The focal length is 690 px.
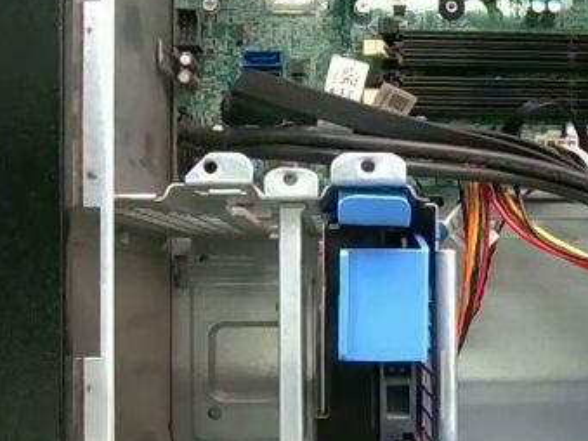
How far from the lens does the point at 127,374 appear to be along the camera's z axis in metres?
0.239

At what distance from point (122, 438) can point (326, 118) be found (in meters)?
0.125

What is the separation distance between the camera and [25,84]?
0.148 m

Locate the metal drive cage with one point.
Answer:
(229, 316)

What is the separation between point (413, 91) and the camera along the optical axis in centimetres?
29.6

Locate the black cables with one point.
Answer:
(512, 171)

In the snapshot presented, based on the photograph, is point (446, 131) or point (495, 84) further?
point (495, 84)

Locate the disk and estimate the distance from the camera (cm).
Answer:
(385, 306), 15.5 cm

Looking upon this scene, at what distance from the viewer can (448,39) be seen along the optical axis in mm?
297

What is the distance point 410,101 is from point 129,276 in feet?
0.381

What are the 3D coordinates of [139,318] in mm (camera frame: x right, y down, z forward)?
(-56, 37, 260)

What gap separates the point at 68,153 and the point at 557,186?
0.163 meters

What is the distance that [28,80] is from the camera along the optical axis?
5.81 inches

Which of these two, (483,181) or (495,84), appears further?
(495,84)

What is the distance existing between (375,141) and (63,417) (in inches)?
5.17

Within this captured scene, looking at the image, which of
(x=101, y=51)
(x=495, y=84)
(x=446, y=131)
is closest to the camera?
(x=101, y=51)

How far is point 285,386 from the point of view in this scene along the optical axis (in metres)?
0.160

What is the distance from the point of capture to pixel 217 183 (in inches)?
6.31

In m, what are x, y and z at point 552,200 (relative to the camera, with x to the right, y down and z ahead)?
(0.119, -0.009, 0.306)

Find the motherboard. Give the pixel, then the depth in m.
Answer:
(512, 7), 0.302 m

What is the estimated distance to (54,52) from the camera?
14.8 centimetres
